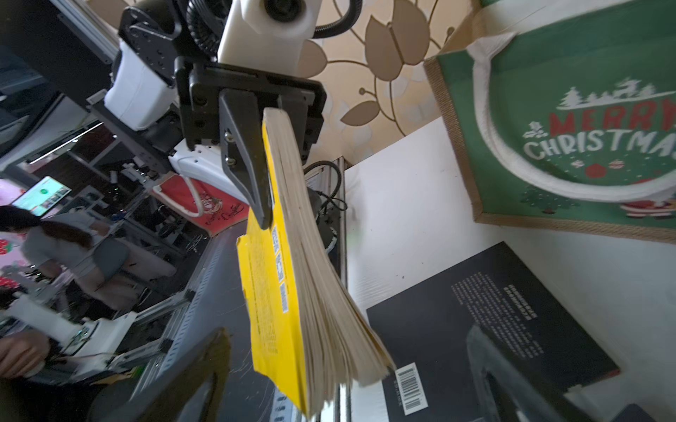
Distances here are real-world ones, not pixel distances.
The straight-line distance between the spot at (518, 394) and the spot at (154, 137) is 19.8 in.
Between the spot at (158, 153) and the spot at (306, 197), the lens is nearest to the spot at (306, 197).
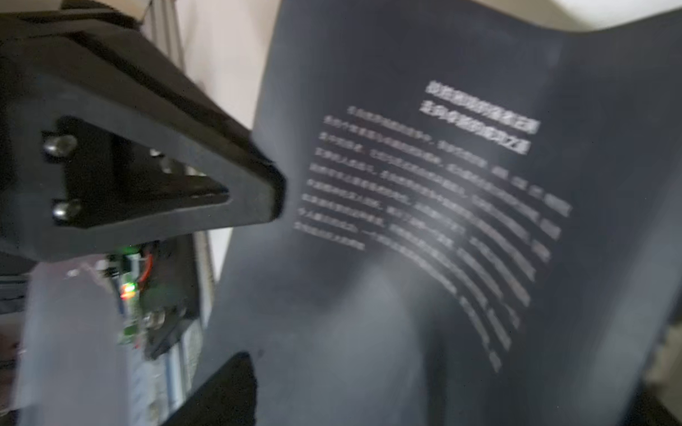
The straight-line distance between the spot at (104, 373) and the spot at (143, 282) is 4.9 in.
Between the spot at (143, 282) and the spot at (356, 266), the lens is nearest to the spot at (356, 266).
